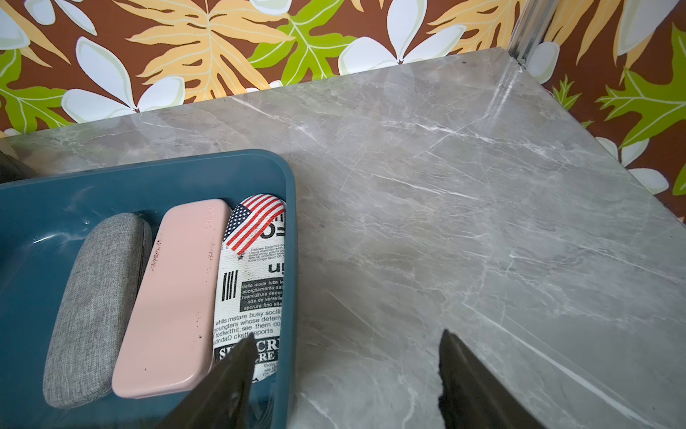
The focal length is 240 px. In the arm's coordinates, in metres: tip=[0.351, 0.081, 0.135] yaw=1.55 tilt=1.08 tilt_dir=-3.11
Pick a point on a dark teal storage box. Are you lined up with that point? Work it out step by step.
Dark teal storage box: pixel (55, 224)
Where the gripper would land if lowered vertically: (358, 375)
Gap right in the image ≈ -0.346 m
Gap up in the image ≈ 0.136 m
Image right, in the arm's axes = (cos(yaw), sin(yaw)) = (cos(1.55), sin(1.55)) = (0.021, 1.000)
Image up, in the arm's axes = (-sin(yaw), cos(yaw)) = (-1.000, 0.021)
Move = gap right · image right + gap up · image up = -0.346 · (0.021, 1.000) + 0.136 · (-1.000, 0.021) = (-0.143, -0.343) m
Target = tip + move = (0.351, 0.081) + (-0.143, -0.343) = (0.208, -0.262) m
Distance to move = √((-0.143)² + (-0.343)²) = 0.372 m
Lined up (within 0.02 m)? 0.372 ≥ 0.02, so no
